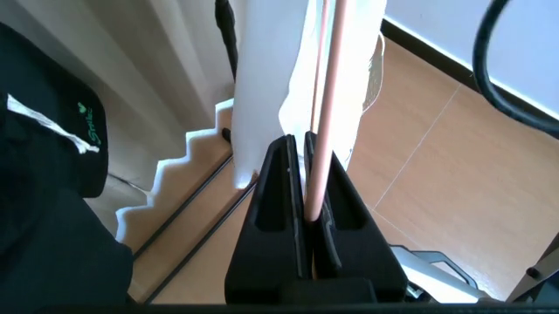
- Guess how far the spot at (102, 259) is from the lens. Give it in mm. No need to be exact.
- 458 mm.
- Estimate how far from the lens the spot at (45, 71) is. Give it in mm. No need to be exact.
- 487 mm.
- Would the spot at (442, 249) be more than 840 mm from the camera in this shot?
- Yes.
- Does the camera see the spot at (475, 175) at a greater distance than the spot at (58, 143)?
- Yes.
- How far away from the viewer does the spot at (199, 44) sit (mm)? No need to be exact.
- 970 mm.
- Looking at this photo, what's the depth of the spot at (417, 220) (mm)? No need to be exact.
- 1179 mm.
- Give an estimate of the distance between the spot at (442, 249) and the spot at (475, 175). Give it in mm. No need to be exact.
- 369 mm.
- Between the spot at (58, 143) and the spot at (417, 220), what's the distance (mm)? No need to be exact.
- 1222 mm.
